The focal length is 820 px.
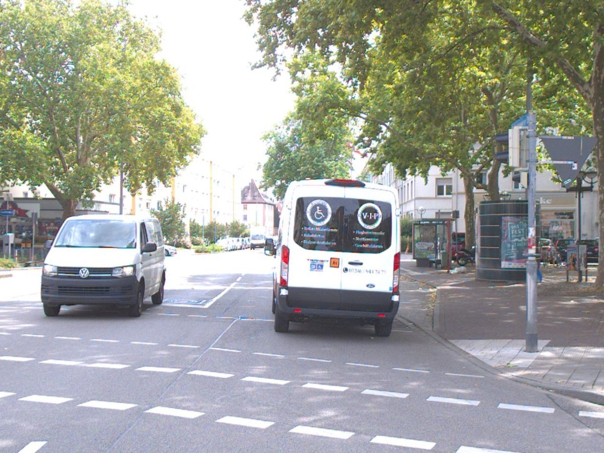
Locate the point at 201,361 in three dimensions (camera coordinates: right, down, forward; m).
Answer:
(-1.25, 1.61, 10.25)

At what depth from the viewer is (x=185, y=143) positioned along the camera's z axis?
5710cm

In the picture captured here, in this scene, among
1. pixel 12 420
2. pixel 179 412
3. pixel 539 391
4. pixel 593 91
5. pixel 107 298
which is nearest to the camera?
pixel 12 420

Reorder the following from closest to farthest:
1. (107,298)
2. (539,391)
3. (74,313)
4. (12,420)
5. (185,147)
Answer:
(12,420) → (539,391) → (107,298) → (74,313) → (185,147)

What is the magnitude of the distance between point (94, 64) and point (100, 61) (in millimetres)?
775

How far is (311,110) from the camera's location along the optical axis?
117 ft

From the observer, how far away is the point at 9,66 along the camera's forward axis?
5689 cm

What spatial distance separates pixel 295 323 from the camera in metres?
13.7

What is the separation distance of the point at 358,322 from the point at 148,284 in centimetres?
523

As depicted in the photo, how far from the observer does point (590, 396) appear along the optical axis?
8627 millimetres

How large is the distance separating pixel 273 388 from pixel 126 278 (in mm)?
7854

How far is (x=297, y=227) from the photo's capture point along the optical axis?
12.8 m

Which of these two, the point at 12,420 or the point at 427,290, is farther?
the point at 427,290

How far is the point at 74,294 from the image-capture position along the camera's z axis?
15.4m

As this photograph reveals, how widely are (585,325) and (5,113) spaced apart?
51372 mm

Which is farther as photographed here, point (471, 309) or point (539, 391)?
point (471, 309)

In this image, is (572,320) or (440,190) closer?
(572,320)

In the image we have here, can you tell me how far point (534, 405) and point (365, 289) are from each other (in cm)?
480

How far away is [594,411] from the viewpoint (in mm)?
7840

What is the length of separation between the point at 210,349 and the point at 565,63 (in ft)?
56.1

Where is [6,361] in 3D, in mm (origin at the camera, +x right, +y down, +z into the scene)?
(-3607, 1573, 10008)

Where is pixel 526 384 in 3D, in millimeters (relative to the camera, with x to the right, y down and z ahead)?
(2558, 1710, 9333)

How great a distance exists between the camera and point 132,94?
52.6 m
